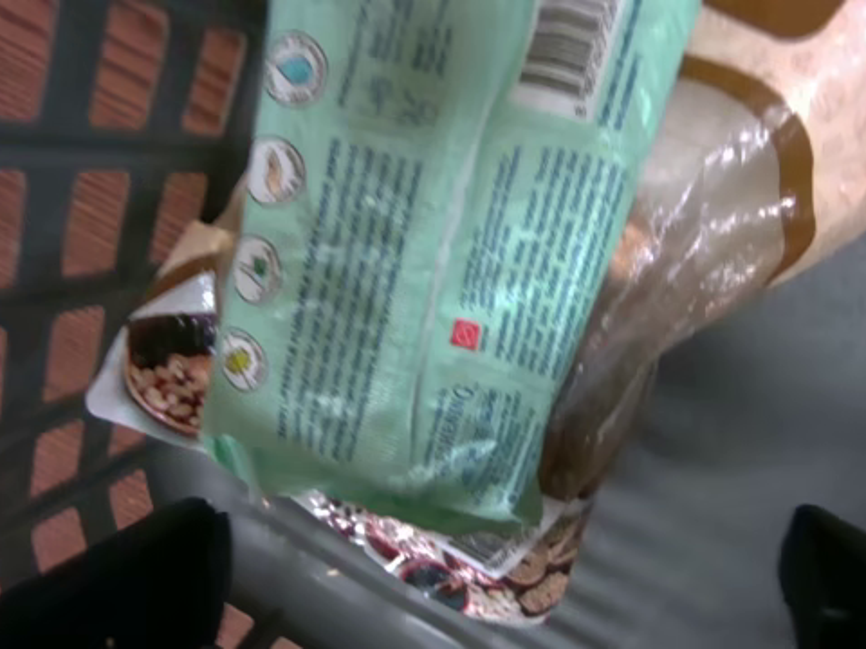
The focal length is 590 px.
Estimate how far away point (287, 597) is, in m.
0.22
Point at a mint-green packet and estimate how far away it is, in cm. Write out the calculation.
Pixel: (459, 119)
Opposite edges: (246, 212), (602, 272)
Size in the image = sqrt((602 - 246)^2 + (272 - 212)^2) = 361 px
True size: about 6.5 cm
Depth = focal length * true size / size in the image = 590 * 6.5 / 361 = 10.6 cm
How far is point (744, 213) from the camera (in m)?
0.12
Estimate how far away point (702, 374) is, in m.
0.15
